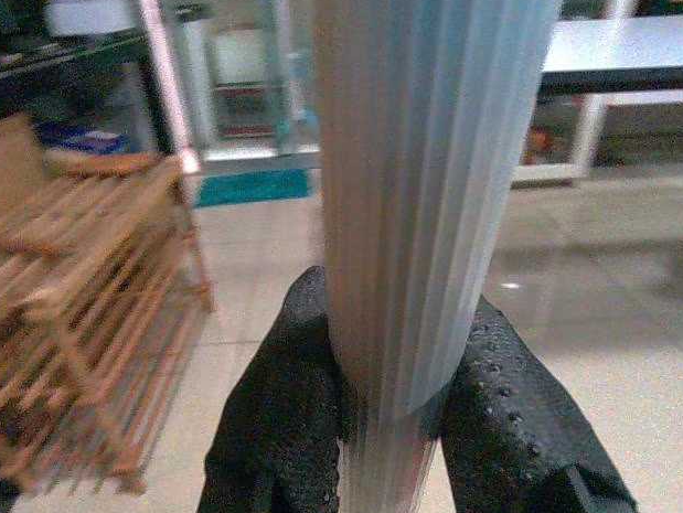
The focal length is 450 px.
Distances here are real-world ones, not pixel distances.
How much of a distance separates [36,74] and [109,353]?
628 mm

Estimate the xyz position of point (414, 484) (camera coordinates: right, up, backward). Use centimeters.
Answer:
(1.4, -4.6, -8.8)

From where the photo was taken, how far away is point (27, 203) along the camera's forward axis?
83.5 centimetres

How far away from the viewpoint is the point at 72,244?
707 millimetres

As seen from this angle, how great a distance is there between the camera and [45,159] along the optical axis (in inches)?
39.37

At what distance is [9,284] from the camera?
602mm

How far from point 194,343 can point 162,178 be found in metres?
0.422

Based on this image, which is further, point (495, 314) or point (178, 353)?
point (178, 353)

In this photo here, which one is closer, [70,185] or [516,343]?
[516,343]

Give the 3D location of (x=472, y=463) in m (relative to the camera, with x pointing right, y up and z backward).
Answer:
(0.018, -0.029, -0.061)

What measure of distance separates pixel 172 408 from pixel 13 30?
0.864m

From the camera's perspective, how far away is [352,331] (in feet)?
0.199

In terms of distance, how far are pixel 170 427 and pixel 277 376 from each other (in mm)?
968

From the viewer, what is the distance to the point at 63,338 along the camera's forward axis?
0.588 m

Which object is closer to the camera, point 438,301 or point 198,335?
point 438,301

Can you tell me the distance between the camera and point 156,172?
36.97 inches

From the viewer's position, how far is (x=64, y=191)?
0.875 m
